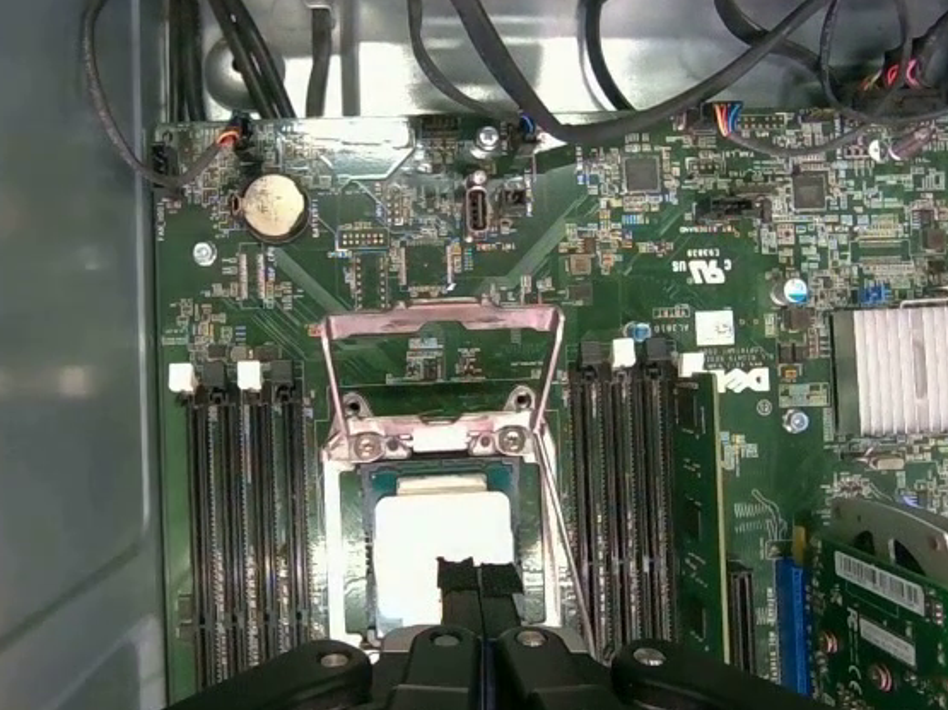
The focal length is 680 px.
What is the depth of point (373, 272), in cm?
22.6
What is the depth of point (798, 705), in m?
0.089
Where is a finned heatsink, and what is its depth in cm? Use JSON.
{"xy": [909, 362], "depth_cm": 22.3}
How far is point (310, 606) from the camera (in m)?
0.220
